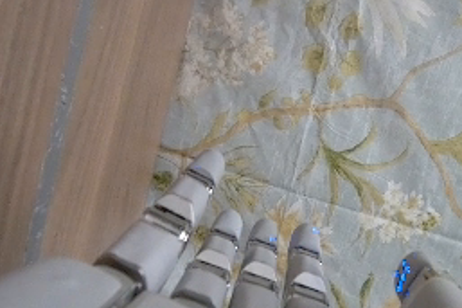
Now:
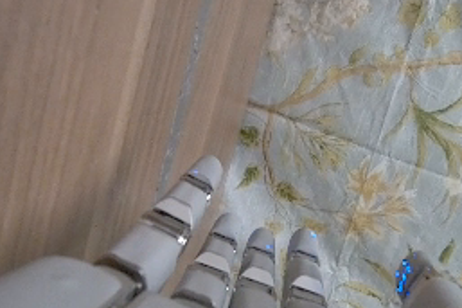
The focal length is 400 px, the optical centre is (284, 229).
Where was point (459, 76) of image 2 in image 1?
[363, 118]
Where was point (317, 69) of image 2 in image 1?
[228, 113]
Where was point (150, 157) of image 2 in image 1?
[8, 215]
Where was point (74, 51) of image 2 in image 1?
out of view
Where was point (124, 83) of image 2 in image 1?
out of view
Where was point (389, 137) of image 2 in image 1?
[303, 177]
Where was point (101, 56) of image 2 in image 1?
out of view
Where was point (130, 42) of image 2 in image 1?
out of view
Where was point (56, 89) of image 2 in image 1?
out of view
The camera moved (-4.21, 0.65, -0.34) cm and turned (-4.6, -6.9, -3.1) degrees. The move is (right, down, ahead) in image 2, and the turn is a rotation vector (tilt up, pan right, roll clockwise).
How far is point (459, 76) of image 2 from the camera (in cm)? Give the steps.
Same point in image 1: (363, 118)
Lens distortion: small, but non-square pixels can throw off triangulation
Depth ≈ 47.2 cm
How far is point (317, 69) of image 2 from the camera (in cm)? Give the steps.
Same point in image 1: (228, 113)
Lens distortion: small, but non-square pixels can throw off triangulation
Depth ≈ 49.3 cm
